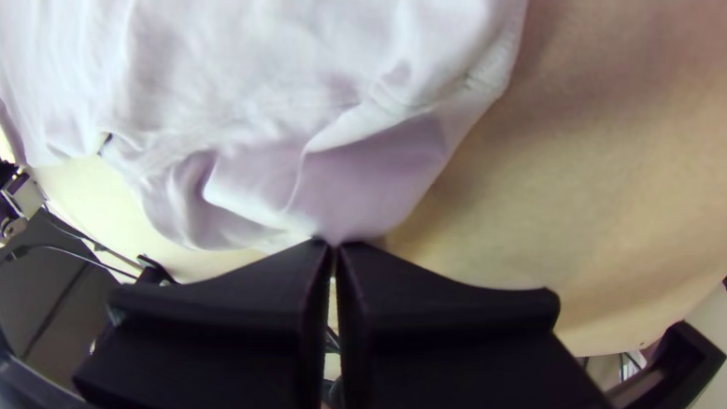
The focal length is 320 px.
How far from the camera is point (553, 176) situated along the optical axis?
0.118 metres

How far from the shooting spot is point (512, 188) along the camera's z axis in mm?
128

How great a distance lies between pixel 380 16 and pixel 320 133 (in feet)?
0.152

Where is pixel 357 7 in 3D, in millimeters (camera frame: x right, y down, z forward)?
(-1, -57, 81)

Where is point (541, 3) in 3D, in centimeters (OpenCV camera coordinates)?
(5.7, -5.8, 7.3)

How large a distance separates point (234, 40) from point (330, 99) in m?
0.041

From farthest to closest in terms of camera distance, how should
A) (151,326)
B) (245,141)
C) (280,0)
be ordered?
(245,141), (280,0), (151,326)

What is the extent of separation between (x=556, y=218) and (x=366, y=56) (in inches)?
4.51

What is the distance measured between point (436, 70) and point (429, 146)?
0.033m

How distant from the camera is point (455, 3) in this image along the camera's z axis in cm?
6.7

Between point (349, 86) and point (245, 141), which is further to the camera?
point (245, 141)

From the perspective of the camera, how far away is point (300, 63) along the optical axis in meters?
0.098

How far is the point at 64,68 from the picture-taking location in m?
0.119

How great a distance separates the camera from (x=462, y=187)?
133 mm

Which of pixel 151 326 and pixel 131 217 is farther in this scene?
pixel 131 217

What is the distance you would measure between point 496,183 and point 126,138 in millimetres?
175

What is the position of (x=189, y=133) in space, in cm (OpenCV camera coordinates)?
(-7.8, -3.0, 12.6)

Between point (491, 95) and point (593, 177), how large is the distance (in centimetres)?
6.9

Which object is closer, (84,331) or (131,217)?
(131,217)

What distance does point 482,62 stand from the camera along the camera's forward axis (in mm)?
80

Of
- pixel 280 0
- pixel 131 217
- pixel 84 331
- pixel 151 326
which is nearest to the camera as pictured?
pixel 151 326

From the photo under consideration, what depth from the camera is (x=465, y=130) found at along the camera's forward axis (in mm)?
107

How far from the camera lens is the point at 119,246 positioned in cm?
33.8
